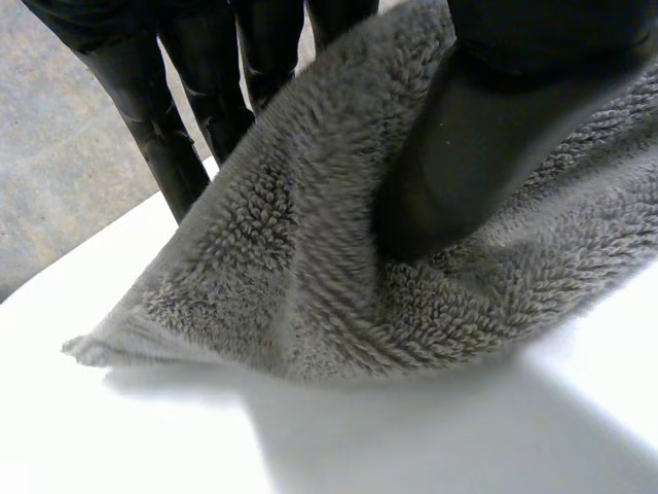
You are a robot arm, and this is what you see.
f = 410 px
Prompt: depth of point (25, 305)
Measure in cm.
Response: Somewhere near 44.0 centimetres.

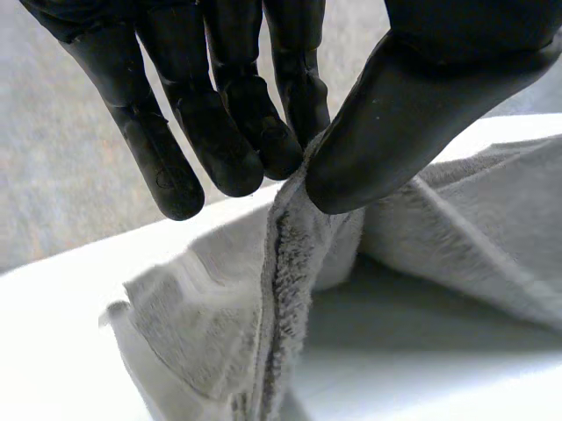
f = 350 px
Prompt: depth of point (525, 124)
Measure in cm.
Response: Somewhere near 75.0 centimetres.

